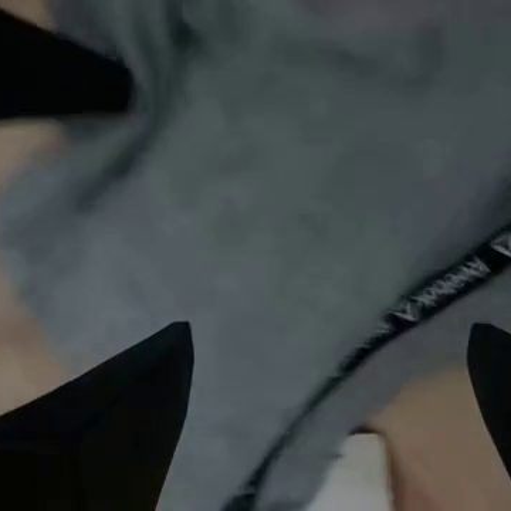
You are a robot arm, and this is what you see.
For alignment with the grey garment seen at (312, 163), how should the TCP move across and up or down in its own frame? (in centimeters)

left by 0.2 cm and up by 2.7 cm

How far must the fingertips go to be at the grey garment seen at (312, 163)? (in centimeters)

approx. 8.6 cm

